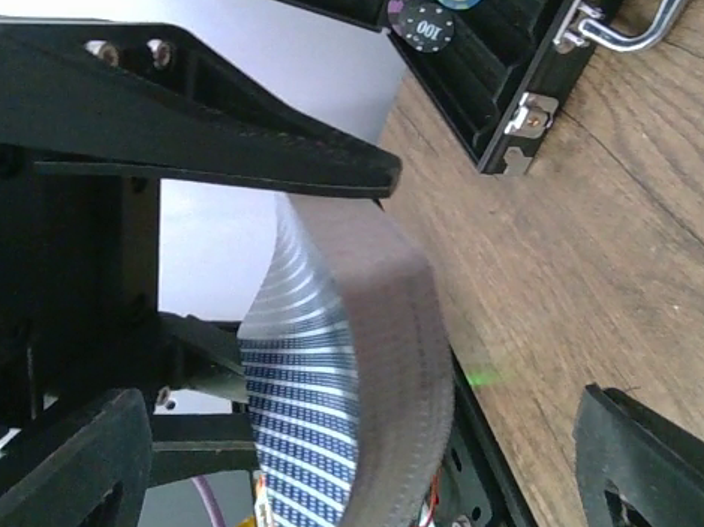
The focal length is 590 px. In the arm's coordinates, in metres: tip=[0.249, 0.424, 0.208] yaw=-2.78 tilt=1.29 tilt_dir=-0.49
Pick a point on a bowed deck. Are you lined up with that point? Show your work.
Bowed deck: pixel (355, 376)
Spot straight below the gripper: (361, 421)
Gap right in the image ≈ 0.013 m
Gap up in the image ≈ 0.005 m
Image right, in the arm's axes = (cos(yaw), sin(yaw)) = (cos(-2.78), sin(-2.78)) = (-0.935, -0.354)
Image up, in the arm's axes = (-sin(yaw), cos(yaw)) = (0.354, -0.935)
Move = gap right · image right + gap up · image up = 0.013 · (-0.935, -0.354) + 0.005 · (0.354, -0.935) = (-0.010, -0.009) m
Goal = tip + move = (0.249, 0.424) + (-0.010, -0.009) = (0.239, 0.415) m
Length of the move = √((-0.010)² + (-0.009)²) = 0.013 m
Lined up (within 0.02 m)? 0.013 < 0.02, so yes
